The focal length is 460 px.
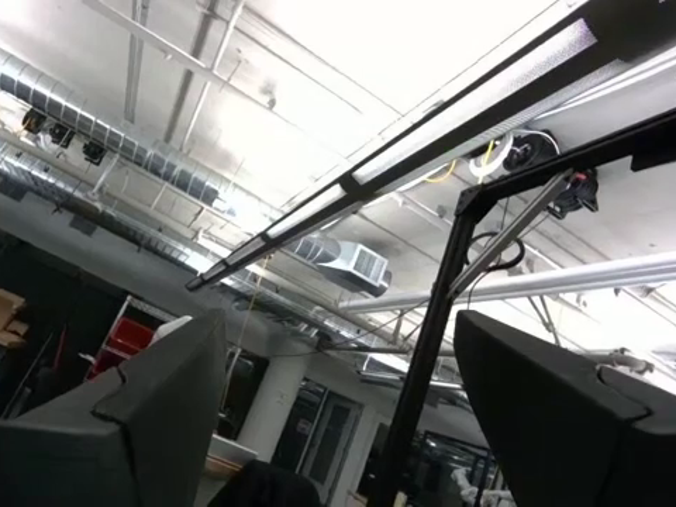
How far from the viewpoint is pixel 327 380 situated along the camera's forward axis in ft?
19.706

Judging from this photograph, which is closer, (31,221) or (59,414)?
(59,414)

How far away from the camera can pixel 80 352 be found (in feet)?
15.892

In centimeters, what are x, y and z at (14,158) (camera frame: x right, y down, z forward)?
(-334.6, -98.7, 442.4)

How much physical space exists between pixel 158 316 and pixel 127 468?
5.801 metres

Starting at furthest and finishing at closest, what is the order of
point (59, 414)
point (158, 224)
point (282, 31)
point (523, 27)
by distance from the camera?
point (158, 224)
point (282, 31)
point (523, 27)
point (59, 414)

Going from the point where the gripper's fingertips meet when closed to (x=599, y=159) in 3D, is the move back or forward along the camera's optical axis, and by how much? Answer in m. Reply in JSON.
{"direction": "forward", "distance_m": 0.634}

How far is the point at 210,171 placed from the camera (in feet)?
13.534

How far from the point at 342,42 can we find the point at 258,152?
147.0cm

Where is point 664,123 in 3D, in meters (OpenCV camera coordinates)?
(0.428, -0.172, 0.635)

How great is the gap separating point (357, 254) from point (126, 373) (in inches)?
184.16

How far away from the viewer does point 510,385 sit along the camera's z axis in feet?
0.280

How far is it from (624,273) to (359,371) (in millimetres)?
3926

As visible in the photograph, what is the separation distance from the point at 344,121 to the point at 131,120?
7.123 feet

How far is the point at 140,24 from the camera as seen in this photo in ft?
9.498

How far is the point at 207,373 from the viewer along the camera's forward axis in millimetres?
88

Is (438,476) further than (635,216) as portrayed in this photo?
Yes

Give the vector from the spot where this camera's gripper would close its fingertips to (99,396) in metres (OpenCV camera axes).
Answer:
(-0.035, 0.001, -0.047)

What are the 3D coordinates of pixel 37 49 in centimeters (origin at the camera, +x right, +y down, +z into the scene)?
(-250.5, -169.9, 357.9)

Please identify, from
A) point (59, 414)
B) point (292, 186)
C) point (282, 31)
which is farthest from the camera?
point (292, 186)

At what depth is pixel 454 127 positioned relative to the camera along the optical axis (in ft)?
4.876

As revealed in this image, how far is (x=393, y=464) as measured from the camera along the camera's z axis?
2.709 ft

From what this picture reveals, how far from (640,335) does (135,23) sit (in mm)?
4387

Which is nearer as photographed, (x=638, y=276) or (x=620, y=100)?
(x=620, y=100)

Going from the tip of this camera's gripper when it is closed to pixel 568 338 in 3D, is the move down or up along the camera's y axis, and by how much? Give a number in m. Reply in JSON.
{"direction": "down", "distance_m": 0.746}

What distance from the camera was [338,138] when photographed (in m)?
3.243

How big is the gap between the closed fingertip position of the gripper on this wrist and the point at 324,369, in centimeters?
613.8
